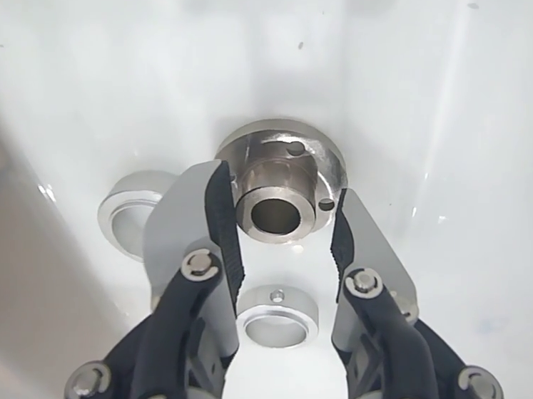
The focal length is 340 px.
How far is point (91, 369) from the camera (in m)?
0.07
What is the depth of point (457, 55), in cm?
11.0
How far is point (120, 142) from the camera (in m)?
0.14
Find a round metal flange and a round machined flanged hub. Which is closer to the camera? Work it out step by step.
Round metal flange: at (125, 209), depth ≈ 15.4 cm
Round machined flanged hub: at (287, 169), depth ≈ 12.3 cm
Compare the depths: 12.3 < 15.4
Closer: round machined flanged hub
